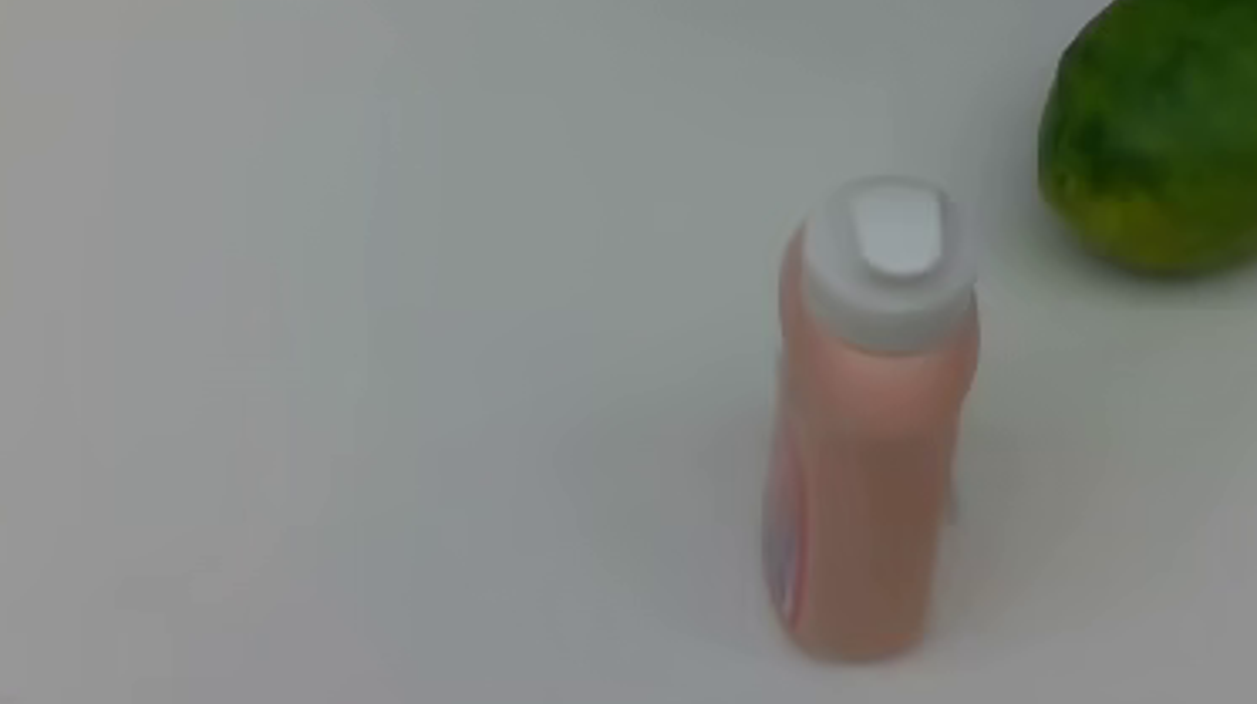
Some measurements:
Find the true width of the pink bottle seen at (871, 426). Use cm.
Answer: 3.1
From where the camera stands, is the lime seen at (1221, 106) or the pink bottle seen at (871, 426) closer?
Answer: pink bottle
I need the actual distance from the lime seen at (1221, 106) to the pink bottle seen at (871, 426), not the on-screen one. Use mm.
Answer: 125
